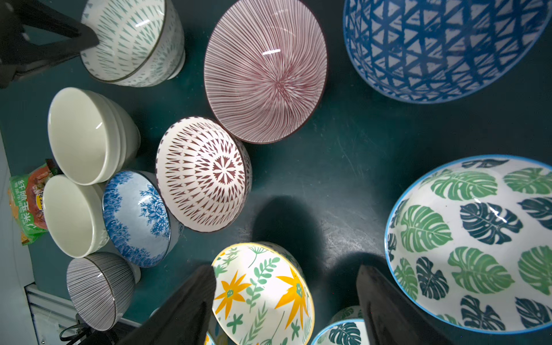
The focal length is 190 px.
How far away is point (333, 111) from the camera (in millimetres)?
211

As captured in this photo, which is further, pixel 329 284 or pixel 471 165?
pixel 329 284

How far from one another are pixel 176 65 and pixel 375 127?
0.245 m

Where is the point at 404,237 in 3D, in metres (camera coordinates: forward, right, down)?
(0.185, 0.121, 0.060)

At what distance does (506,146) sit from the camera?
0.172m

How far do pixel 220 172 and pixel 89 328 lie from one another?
0.412 m

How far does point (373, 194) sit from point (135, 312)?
17.61 inches

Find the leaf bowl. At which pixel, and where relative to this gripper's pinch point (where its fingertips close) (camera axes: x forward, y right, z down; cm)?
[478, 238], offset (8.3, 18.5, 0.9)

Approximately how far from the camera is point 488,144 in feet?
0.577

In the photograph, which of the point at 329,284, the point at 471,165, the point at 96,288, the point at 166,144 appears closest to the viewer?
the point at 471,165

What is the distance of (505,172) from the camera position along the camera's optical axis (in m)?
0.143

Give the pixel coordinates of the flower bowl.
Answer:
[262,292]

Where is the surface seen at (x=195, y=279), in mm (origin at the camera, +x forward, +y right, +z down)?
(80, -34, 42)

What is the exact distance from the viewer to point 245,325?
0.232 m

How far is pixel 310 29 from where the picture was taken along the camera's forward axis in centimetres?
16.4

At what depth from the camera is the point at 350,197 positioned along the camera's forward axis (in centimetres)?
21.6

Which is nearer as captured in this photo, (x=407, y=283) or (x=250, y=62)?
(x=407, y=283)

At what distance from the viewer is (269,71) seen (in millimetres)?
209

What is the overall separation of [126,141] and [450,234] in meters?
0.384
